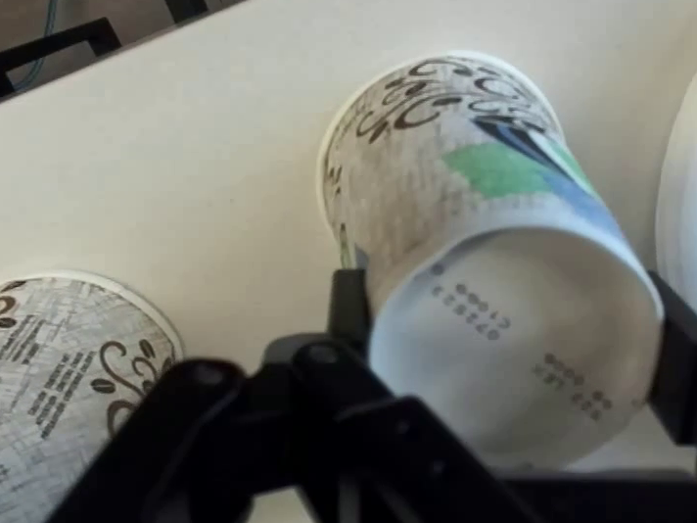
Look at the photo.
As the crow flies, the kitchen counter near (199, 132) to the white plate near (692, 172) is 16.3 centimetres.
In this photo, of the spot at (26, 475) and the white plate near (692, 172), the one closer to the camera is the spot at (26, 475).
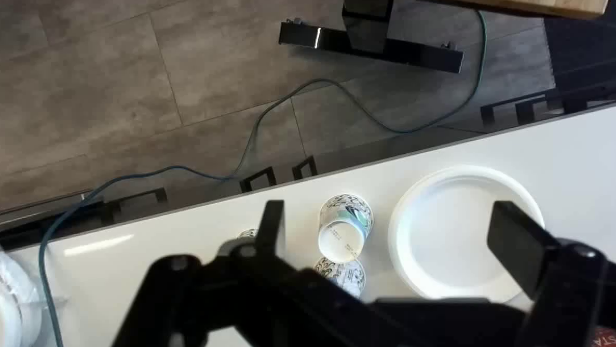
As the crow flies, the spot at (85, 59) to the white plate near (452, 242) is 162.2 centimetres.
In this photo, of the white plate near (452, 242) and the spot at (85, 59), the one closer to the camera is the white plate near (452, 242).
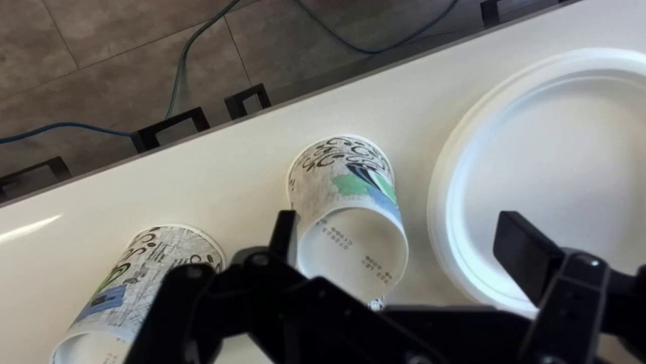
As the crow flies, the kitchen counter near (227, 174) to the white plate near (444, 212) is 17.7 centimetres.
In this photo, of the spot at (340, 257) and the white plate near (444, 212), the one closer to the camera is the spot at (340, 257).
